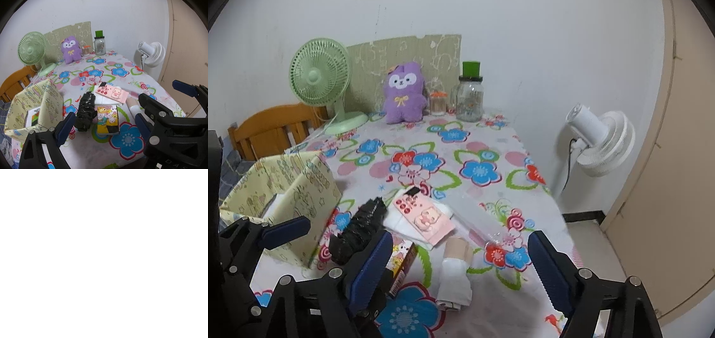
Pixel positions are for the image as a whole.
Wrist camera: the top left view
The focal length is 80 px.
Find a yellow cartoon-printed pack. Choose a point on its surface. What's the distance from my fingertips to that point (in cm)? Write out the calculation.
Where the fingertips would meet: pixel (104, 111), depth ≈ 13.1 cm
Yellow cartoon-printed pack: pixel (108, 119), depth ≈ 17.7 cm
Forward = object depth - fingertip depth = 17.7 - 13.1 = 4.6 cm
Right of the fingertips ≈ 0.9 cm
Down from the fingertips ≈ 3.2 cm
Total distance = √(forward² + right² + down²) = √(4.6² + 0.9² + 3.2²) = 5.7 cm
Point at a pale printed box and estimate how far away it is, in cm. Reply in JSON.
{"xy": [50, 101], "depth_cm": 15.9}
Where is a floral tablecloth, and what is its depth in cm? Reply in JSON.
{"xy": [91, 147], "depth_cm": 15.0}
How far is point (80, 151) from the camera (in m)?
0.142
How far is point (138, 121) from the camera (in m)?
0.093
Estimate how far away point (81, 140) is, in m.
0.162
